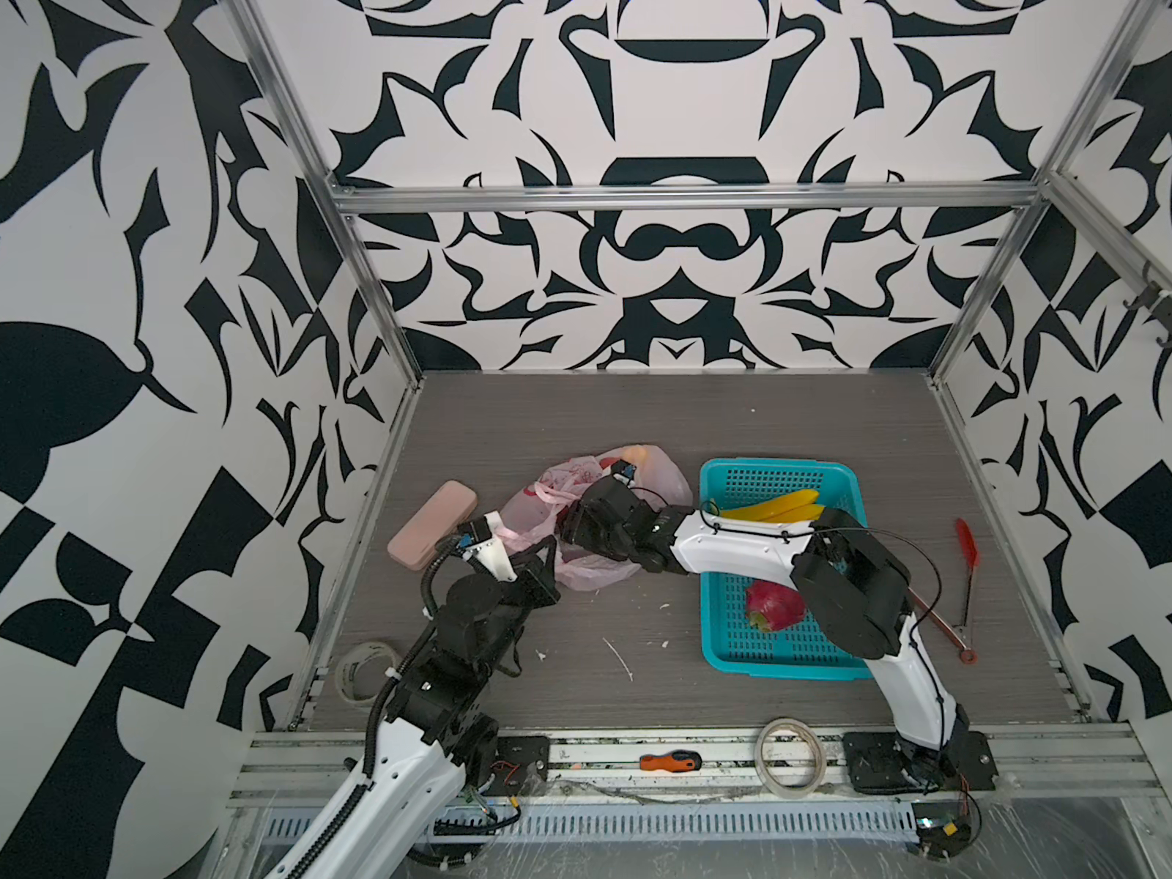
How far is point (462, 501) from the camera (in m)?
1.001
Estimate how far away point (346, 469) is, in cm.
103.1
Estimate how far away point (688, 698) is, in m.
0.813
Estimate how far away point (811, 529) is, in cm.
56.7
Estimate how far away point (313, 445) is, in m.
0.933
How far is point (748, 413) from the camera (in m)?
1.193
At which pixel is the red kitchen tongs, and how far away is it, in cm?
(968, 547), 94.9 cm
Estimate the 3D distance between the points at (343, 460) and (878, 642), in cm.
94.5
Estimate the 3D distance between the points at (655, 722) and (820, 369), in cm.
83.6
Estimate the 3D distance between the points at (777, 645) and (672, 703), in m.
0.182
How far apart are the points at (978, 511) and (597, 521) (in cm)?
73.6
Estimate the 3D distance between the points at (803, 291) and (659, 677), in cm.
78.9
